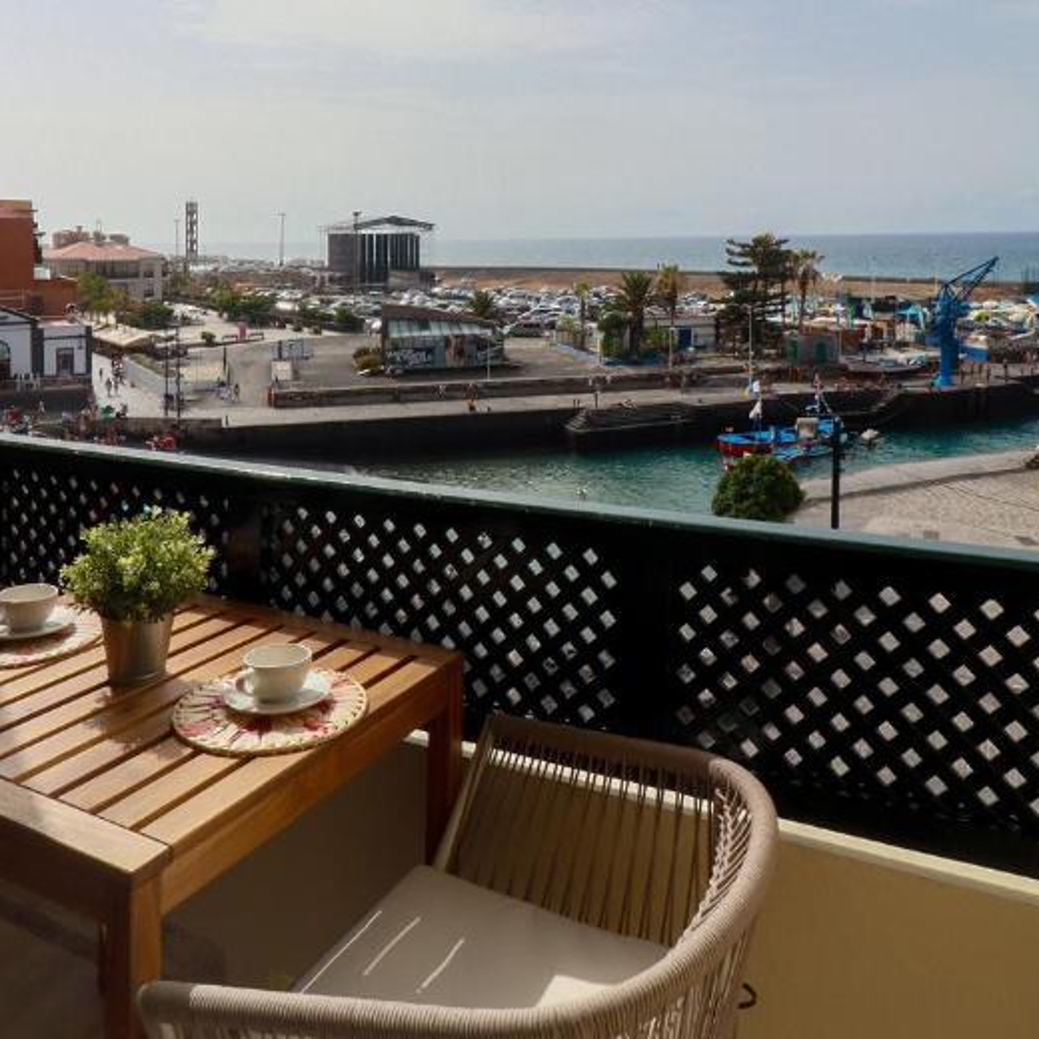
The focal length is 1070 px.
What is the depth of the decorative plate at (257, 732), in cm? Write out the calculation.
Edges: (170, 716), (366, 710)
True span ~ 27.5 cm
Span in the image = sqrt((366 - 170)**2 + (716 - 710)**2) = 196 px
Depth = focal length * true span / span in the image = 1070 * 27.5 / 196 = 150.1 cm
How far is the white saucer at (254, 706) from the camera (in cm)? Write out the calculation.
Edges: (219, 694), (333, 692)
True span ~ 16.6 cm
Span in the image = sqrt((333 - 219)**2 + (694 - 692)**2) = 114 px
Depth = focal length * true span / span in the image = 1070 * 16.6 / 114 = 155.8 cm
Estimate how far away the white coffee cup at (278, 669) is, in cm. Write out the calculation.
Edges: (244, 665), (312, 665)
True span ~ 9.8 cm
Span in the image = 312 - 244 = 68 px
Depth = focal length * true span / span in the image = 1070 * 9.8 / 68 = 154.2 cm
